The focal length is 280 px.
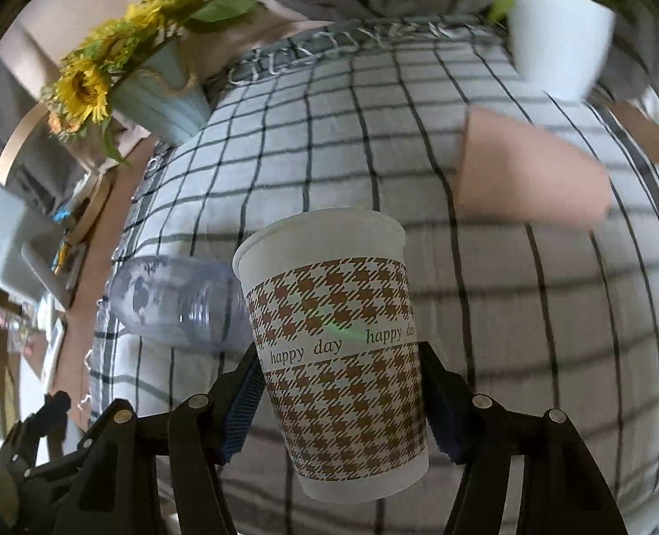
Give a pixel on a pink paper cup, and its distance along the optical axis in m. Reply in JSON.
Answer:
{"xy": [528, 169], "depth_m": 0.119}

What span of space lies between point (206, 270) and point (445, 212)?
0.552ft

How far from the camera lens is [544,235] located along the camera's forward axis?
0.153m

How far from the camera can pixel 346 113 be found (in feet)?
0.875

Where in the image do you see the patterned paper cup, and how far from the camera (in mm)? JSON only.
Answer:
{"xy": [340, 349], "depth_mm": 79}

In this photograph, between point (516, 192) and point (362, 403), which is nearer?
point (362, 403)

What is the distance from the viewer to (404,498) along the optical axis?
0.384ft

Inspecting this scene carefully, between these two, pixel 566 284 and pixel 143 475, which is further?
pixel 566 284

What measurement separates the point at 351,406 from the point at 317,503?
123mm

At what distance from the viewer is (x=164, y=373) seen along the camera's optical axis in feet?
0.673

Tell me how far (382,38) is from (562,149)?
0.349 meters

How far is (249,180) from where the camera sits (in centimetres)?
26.6

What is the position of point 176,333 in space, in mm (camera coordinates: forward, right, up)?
(152, -96, -41)

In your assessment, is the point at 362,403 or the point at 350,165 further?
the point at 350,165

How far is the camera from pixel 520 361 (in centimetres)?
13.0

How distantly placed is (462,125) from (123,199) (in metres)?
0.531

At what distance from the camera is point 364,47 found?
328mm

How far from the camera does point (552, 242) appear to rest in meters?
0.149

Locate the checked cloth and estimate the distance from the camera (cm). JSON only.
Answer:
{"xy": [335, 147], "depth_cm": 24.7}

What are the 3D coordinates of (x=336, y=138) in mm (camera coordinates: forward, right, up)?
(253, 6, 128)
